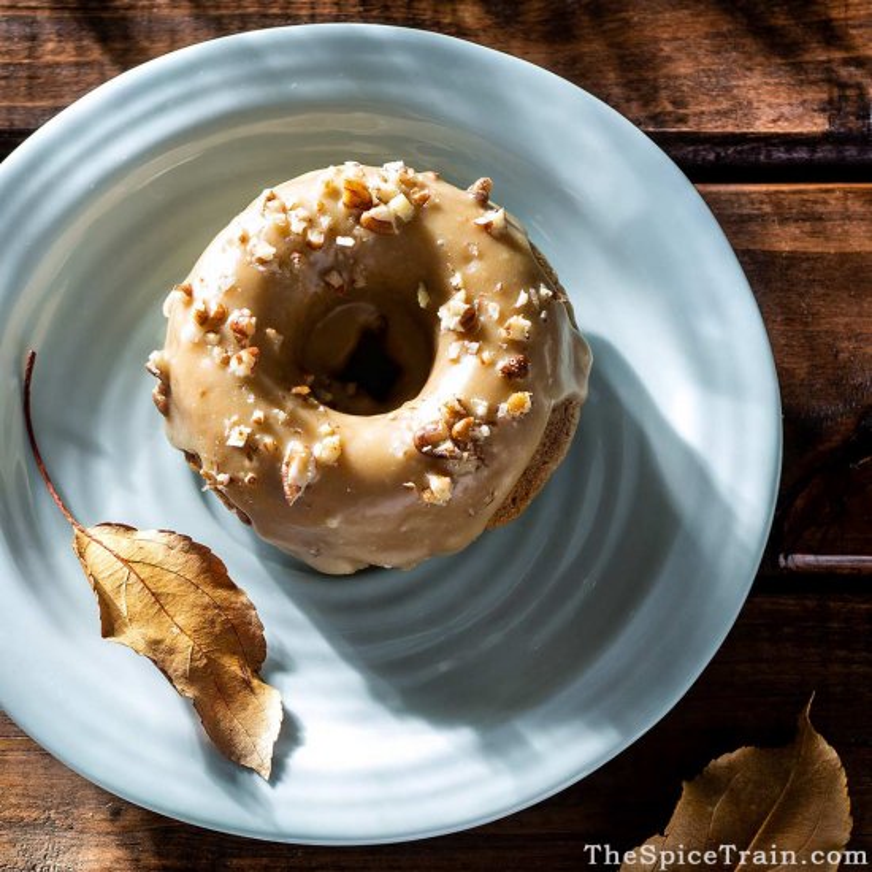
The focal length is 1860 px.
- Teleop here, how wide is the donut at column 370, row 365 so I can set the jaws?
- 3.2 in.
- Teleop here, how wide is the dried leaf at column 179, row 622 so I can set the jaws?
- 0.9 in.
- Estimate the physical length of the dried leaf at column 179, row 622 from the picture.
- 3.4 in.
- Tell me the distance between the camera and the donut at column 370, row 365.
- 14.2 in.
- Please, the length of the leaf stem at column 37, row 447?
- 1.4 in.
